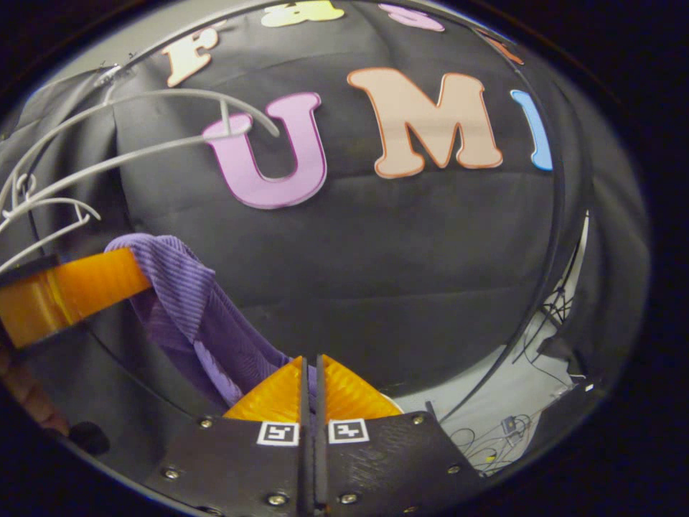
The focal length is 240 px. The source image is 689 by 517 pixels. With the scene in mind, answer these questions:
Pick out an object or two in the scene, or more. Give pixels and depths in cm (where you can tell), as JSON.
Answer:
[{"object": "hanger", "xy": [85, 165]}, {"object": "black cloth wall", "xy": [408, 273], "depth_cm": 57.9}, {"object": "garment", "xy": [192, 305], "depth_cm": 11.5}]

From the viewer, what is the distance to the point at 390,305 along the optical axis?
0.629m

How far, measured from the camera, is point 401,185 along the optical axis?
474 millimetres

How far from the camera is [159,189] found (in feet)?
1.439

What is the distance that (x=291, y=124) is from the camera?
407mm

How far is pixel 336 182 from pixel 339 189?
0.019 metres

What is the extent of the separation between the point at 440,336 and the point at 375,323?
10.04 inches

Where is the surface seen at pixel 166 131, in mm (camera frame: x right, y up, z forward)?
(-444, 393, 373)

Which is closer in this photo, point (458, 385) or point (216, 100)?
point (216, 100)

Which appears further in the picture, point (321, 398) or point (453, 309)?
point (453, 309)

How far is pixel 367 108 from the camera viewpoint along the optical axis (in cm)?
38.7

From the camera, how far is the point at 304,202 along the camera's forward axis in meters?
0.496

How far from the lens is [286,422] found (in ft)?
0.222

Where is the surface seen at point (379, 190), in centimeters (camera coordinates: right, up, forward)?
(8.0, 16.7, 48.2)

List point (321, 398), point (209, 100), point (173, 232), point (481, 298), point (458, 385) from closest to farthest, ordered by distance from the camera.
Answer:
point (321, 398) → point (209, 100) → point (173, 232) → point (481, 298) → point (458, 385)

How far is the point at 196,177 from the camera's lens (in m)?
0.442

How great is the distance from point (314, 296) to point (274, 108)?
1.795 feet

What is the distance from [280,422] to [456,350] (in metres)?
0.896
